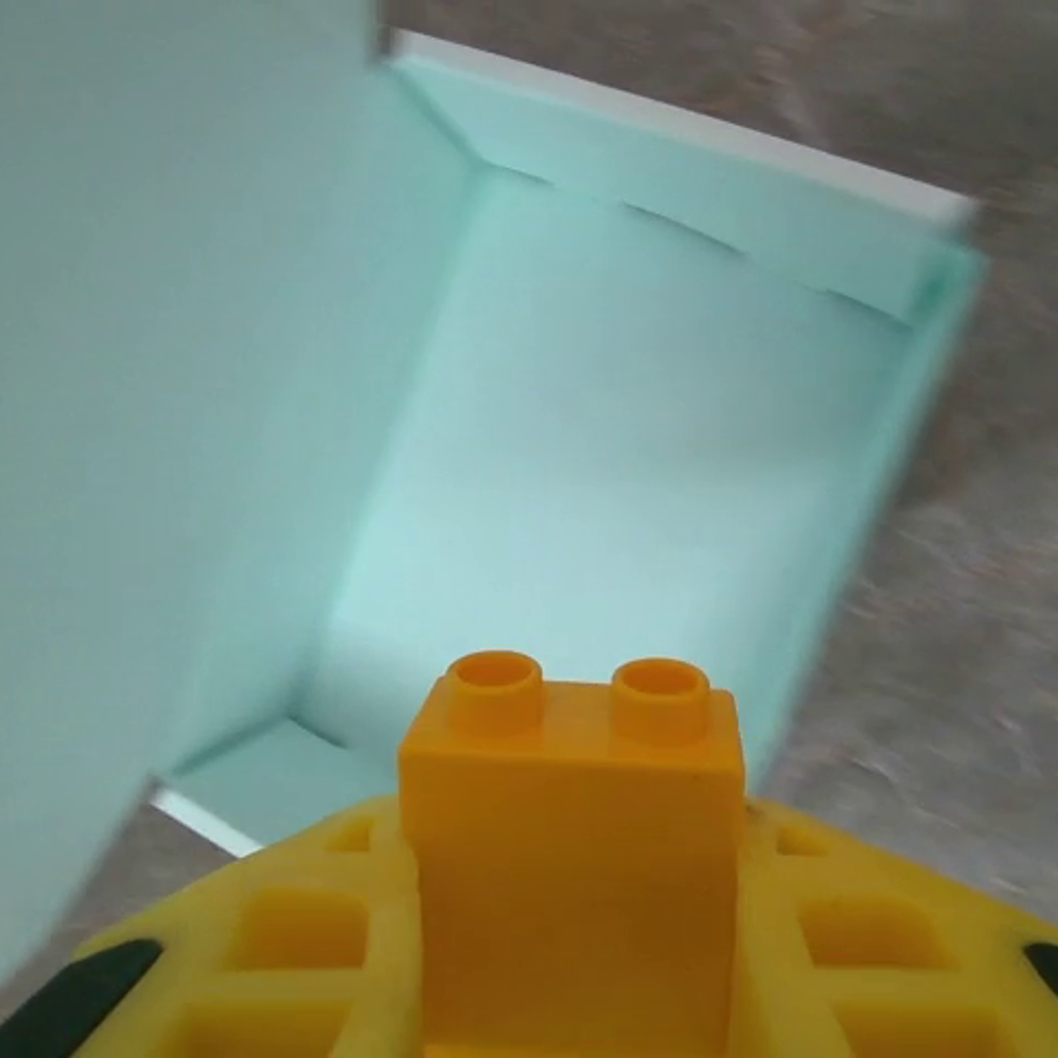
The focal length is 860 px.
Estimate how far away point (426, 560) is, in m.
0.200
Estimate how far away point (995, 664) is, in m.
0.164
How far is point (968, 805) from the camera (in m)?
0.167
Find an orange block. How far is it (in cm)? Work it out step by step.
Position in the image: (571, 814)
Endpoints: (413, 847), (737, 859)
Span in pixels = √((737 - 413)² + (859 - 847)²) = 324 px
Physical span ≈ 2.8 cm
Distance from the camera = focal length × physical span / span in pixels = 860 × 2.8 / 324 = 7.4 cm
